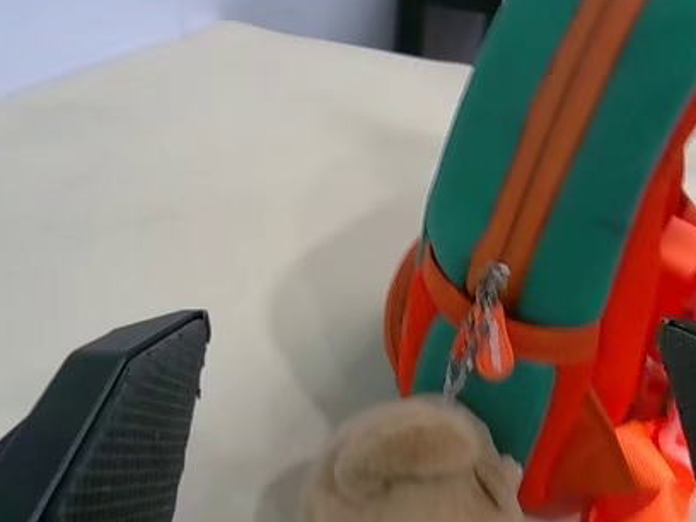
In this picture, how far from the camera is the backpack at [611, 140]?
The camera sees the backpack at [611, 140] at a depth of 153 mm.
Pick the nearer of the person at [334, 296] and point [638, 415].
I can't find the person in this picture.
